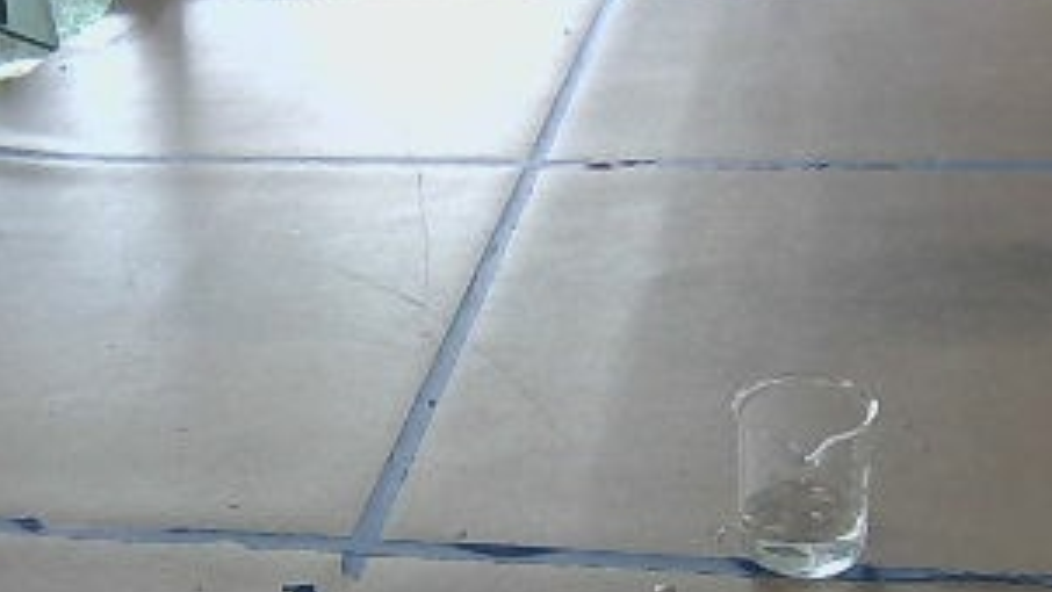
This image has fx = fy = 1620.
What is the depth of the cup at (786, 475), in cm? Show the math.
True size ≈ 4.4 cm
Opposite edges: (740, 475), (865, 475)
Size in pixels = 865 − 740 = 125 px
Distance from the camera = focal length × true size ÷ size in pixels = 1620 × 4.4 ÷ 125 = 57.0 cm
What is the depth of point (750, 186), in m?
0.901
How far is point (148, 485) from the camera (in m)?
0.664
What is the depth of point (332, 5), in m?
1.280
